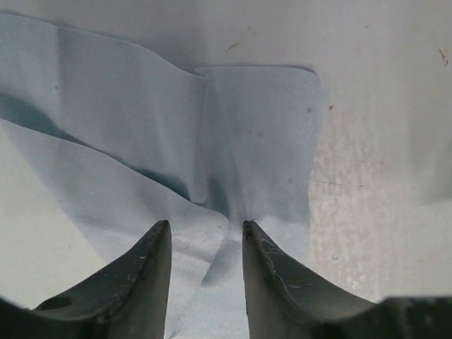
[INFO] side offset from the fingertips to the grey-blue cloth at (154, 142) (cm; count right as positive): -1.9
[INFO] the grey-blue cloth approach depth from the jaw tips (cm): 2.1
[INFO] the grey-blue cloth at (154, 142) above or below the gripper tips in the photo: above
